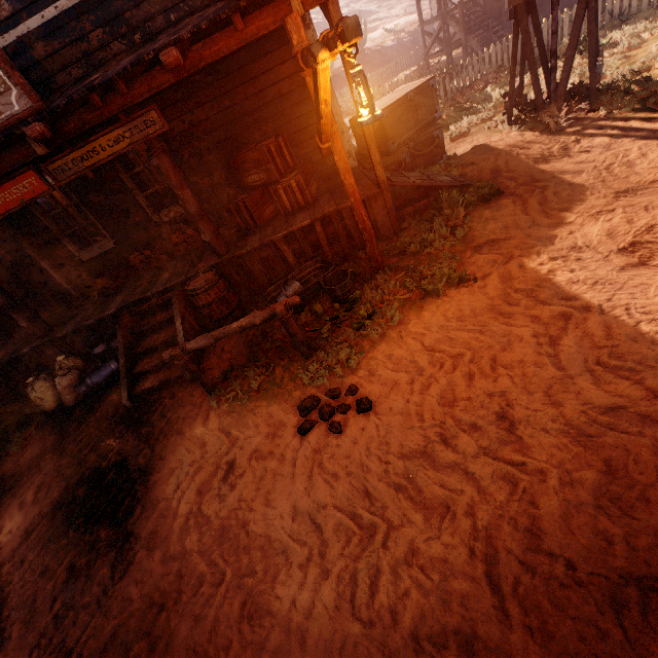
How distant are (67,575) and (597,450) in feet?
17.2

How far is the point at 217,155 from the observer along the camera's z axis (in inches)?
262

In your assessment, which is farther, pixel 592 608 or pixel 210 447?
pixel 210 447

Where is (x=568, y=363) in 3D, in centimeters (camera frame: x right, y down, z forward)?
(226, 33, 311)

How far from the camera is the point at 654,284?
3.39 m

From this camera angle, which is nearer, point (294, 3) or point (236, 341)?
point (294, 3)

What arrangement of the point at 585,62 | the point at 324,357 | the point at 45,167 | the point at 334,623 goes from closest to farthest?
1. the point at 334,623
2. the point at 324,357
3. the point at 45,167
4. the point at 585,62

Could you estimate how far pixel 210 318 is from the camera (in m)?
5.75

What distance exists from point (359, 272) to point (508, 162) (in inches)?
144

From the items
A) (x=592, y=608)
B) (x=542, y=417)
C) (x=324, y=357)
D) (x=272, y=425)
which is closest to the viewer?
(x=592, y=608)

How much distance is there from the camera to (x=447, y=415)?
10.5ft

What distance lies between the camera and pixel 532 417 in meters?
2.87

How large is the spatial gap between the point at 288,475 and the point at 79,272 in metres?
7.44

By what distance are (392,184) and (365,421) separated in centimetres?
443

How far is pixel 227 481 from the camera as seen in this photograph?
3584 mm

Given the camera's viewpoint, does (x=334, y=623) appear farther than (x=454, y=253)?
No

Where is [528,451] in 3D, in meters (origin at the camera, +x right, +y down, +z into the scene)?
(1.64, 1.01, 2.70)

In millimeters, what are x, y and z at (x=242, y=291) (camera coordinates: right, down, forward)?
(-1694, -732, 6414)

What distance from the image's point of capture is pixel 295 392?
422 cm

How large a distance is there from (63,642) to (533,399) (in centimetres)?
482

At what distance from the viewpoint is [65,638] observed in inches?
119

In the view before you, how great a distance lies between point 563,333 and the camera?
3361mm

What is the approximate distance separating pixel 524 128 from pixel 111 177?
9.07 metres
